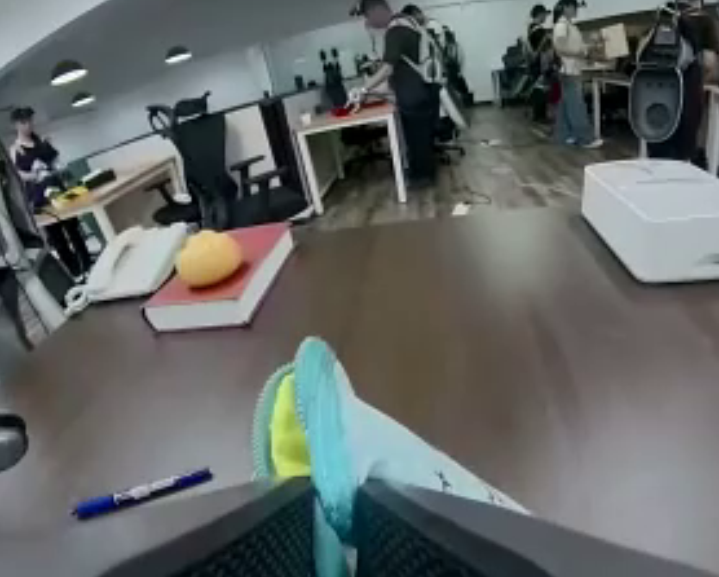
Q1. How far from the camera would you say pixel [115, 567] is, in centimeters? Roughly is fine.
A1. 5 centimeters

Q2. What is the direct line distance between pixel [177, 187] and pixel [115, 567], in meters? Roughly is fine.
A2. 3.26 meters

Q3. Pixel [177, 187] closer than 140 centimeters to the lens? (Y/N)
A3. N

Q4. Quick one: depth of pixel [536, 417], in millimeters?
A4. 312 millimeters

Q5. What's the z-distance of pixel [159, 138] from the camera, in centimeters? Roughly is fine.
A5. 279 centimeters

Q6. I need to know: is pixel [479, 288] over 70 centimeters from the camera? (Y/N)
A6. N

